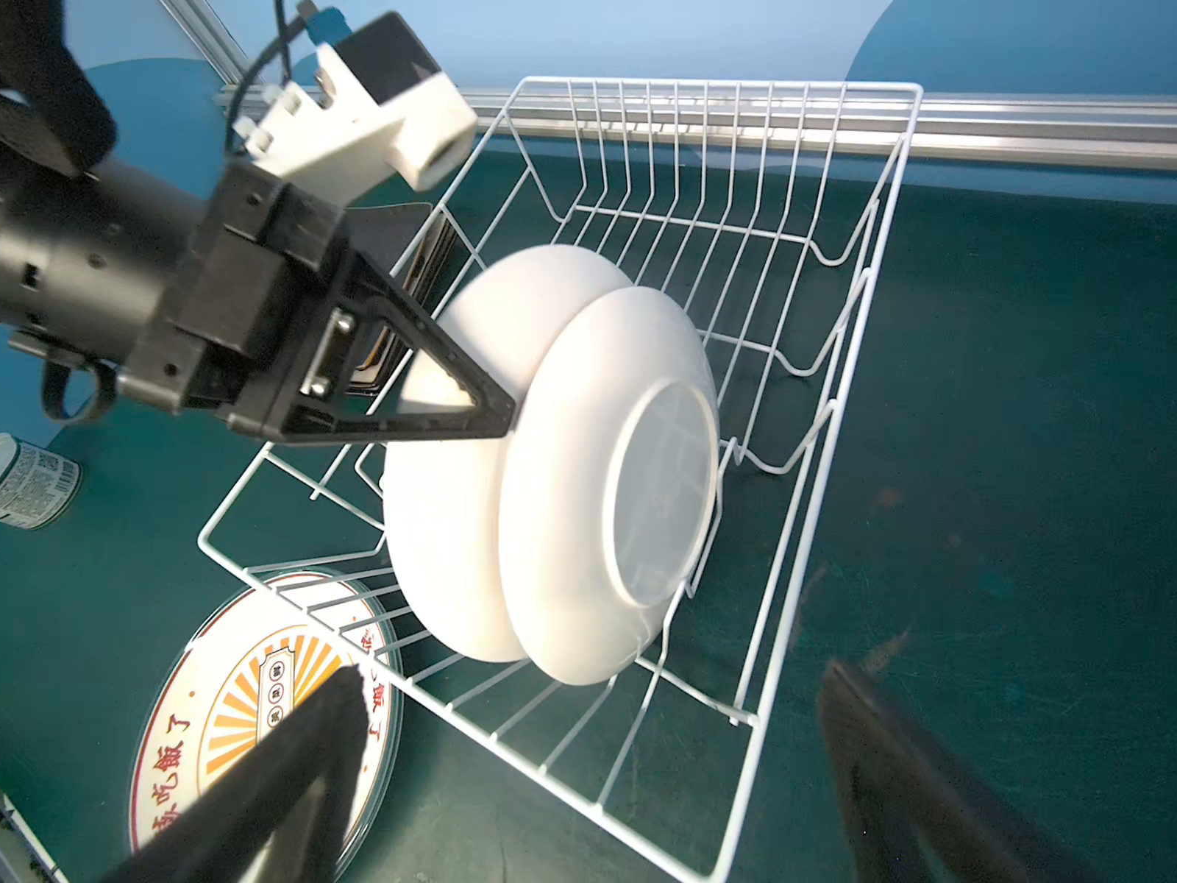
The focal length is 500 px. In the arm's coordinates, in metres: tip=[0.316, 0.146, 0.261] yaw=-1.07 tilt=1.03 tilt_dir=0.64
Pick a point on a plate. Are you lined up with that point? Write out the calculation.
Plate: at (436, 536)
Spot straight below the gripper: (671, 713)
Gap right in the picture ≈ -0.076 m
Gap up in the picture ≈ 0.055 m
Picture right, in the arm's axes = (cos(yaw), sin(yaw)) = (cos(-1.07), sin(-1.07)) = (0.480, -0.877)
Picture up, in the arm's axes = (-sin(yaw), cos(yaw)) = (0.877, 0.480)
Move = gap right × picture right + gap up × picture up = -0.076 × (0.480, -0.877) + 0.055 × (0.877, 0.480) = (0.012, 0.093) m
New position = tip + move = (0.316, 0.146) + (0.012, 0.093) = (0.328, 0.239) m
Distance to move = √(0.012² + 0.093²) = 0.094 m
Lined up (within 0.02 m)? 0.094 ≥ 0.02, so no
